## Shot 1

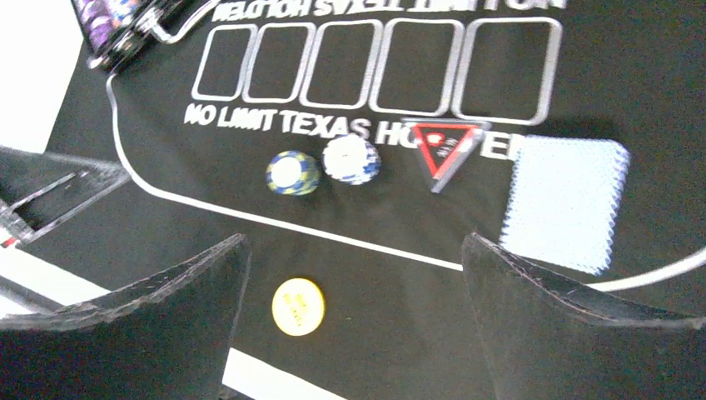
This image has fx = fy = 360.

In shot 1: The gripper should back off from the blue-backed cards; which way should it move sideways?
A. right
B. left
B
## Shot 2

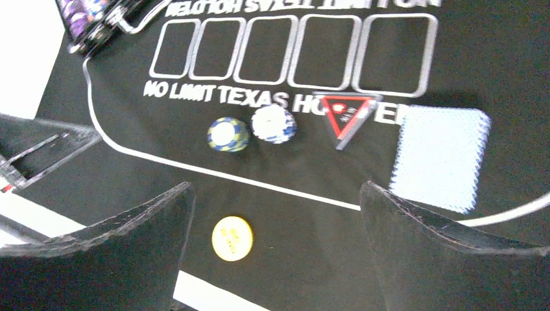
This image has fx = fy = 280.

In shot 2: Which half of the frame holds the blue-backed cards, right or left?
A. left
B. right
B
